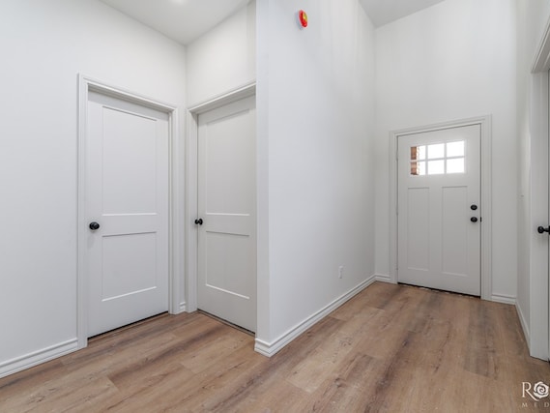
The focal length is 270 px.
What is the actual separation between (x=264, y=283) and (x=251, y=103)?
144 centimetres

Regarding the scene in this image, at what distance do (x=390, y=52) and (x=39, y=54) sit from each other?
144 inches

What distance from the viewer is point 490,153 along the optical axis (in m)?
2.87

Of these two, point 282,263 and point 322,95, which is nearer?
point 282,263

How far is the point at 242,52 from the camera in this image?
7.25 ft

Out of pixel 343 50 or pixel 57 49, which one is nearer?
pixel 57 49

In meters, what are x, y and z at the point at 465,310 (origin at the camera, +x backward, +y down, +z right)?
(-2.59, 1.00, 1.83)

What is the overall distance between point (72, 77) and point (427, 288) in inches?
158

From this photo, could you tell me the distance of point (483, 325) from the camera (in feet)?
7.47

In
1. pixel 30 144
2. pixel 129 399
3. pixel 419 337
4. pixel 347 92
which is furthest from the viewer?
pixel 347 92

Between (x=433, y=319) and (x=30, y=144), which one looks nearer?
(x=30, y=144)

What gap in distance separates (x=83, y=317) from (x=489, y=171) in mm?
3981

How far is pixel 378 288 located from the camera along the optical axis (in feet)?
10.8

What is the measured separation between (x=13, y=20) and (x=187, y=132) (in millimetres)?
1296

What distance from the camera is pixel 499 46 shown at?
2824 millimetres

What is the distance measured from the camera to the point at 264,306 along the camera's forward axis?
1914mm

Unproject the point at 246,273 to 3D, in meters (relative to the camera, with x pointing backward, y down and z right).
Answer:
(-2.28, 0.56, -0.23)

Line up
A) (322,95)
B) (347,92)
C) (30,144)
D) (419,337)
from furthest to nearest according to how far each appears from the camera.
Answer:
(347,92) → (322,95) → (419,337) → (30,144)

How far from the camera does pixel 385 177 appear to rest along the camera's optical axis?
357cm

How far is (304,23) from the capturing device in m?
2.16

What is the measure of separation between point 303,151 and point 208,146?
3.16 feet

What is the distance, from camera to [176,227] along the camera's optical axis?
8.48 feet

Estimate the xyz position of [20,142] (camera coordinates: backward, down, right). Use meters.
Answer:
(-1.71, -0.40, -1.60)
